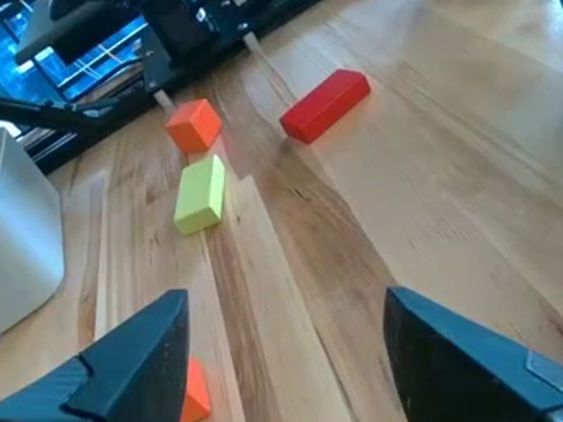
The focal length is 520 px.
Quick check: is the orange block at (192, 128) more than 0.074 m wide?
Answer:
No.
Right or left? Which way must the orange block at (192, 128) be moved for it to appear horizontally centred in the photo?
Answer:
Right.
